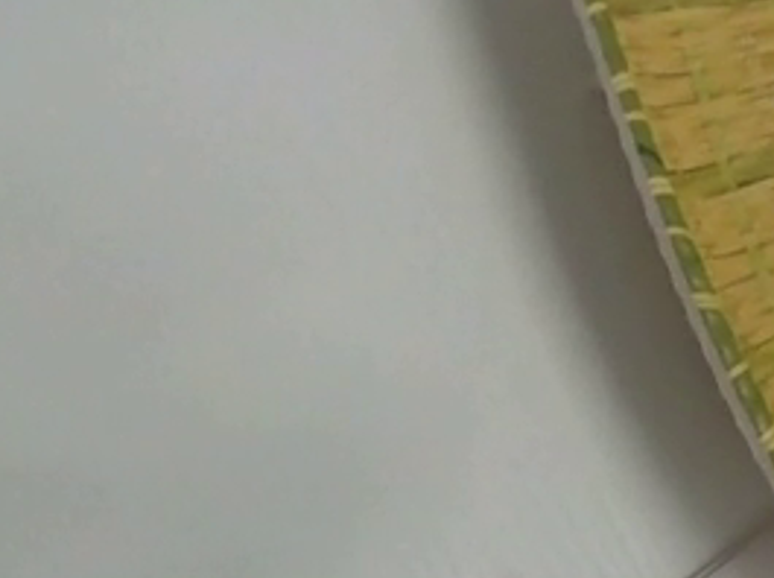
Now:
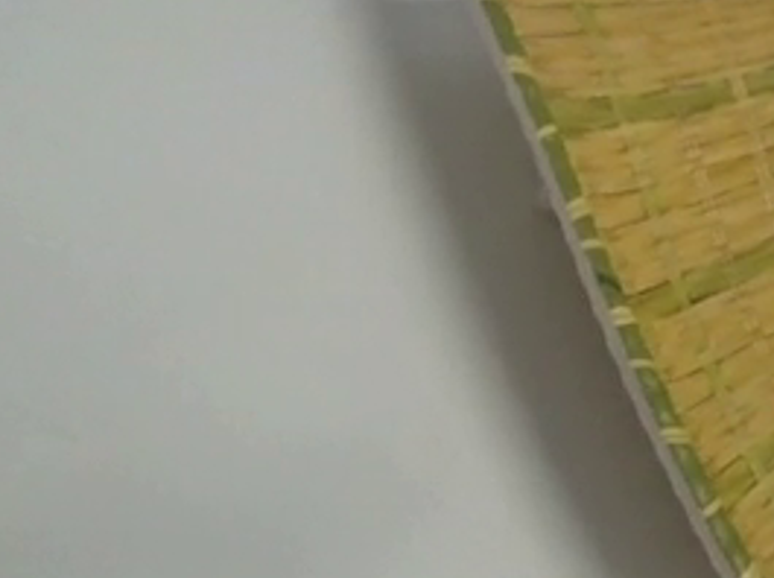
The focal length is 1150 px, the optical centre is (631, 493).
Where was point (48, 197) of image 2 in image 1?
[132, 55]
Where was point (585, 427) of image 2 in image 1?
[628, 299]
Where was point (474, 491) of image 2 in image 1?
[517, 349]
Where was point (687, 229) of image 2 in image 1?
[738, 114]
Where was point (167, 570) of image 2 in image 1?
[231, 397]
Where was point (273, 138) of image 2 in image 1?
[340, 10]
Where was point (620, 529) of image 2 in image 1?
[657, 396]
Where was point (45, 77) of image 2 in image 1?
out of view
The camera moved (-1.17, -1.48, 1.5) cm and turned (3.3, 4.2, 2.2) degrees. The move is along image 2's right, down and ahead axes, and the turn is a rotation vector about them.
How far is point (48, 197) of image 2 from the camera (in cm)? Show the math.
Match in image 1: (132, 55)
Lens distortion: small
Corrected for the turn = (132, 55) rotated by (-3.3, -4.2, -2.2) degrees = (24, 136)
Shift in y = 136 − 197 = -61 px
Pixels from centre = 136 − 493 = -357 px
Depth = (focal length × move down − pixels from centre × move ahead) ÷ shift = (1150 × (-1.48) − (-357) × 1.5) ÷ (-61) = (-1702 − (-535.5)) ÷ (-61) = -1166.5 ÷ (-61) = 19.1 cm
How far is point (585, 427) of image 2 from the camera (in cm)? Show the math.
Match in image 1: (628, 299)
Lens distortion: small
Corrected for the turn = (628, 299) rotated by (-3.3, -4.2, -2.2) degrees = (538, 368)
Shift in y = 368 − 427 = -59 px
Pixels from centre = 368 − 493 = -125 px
Depth = (focal length × move down − pixels from centre × move ahead) ÷ shift = (1150 × (-1.48) − (-125) × 1.5) ÷ (-59) = (-1702 − (-187.5)) ÷ (-59) = -1514.5 ÷ (-59) = 25.7 cm
